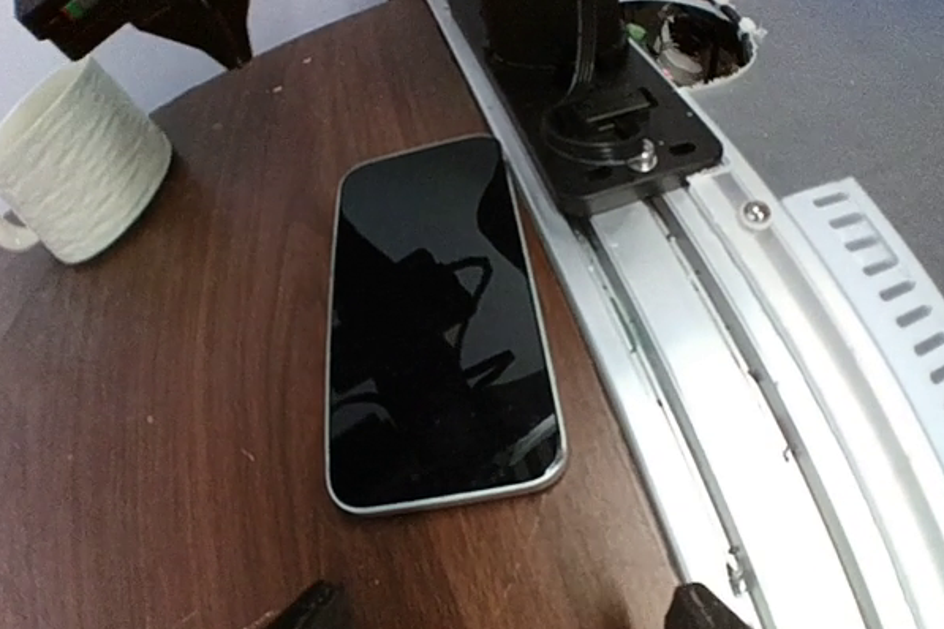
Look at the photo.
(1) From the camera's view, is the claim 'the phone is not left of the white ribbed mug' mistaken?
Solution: no
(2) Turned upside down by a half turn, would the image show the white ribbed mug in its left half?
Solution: no
